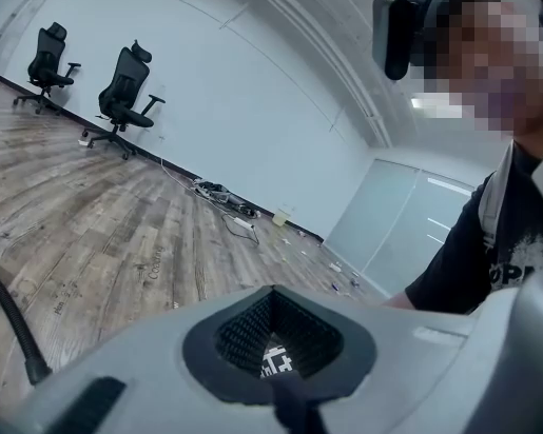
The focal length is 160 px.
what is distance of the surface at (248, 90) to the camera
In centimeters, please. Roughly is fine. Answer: 185
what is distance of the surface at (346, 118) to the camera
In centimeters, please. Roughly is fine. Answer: 274
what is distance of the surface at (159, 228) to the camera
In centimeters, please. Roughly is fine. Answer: 76
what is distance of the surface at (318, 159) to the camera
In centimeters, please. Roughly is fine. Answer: 285
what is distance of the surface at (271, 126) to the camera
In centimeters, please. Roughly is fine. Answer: 223
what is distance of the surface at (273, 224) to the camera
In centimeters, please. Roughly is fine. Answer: 246
